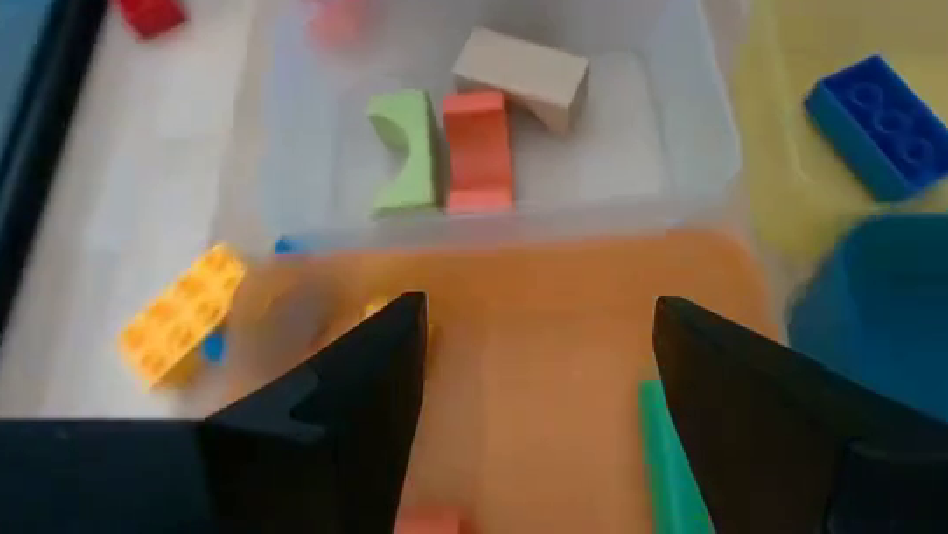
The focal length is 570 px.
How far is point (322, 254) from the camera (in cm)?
20.6
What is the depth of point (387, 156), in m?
0.290
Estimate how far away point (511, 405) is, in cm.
24.0
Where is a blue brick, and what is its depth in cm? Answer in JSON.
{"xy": [899, 149], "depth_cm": 24.0}
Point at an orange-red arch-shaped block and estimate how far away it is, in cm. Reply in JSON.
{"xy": [476, 121], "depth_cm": 26.3}
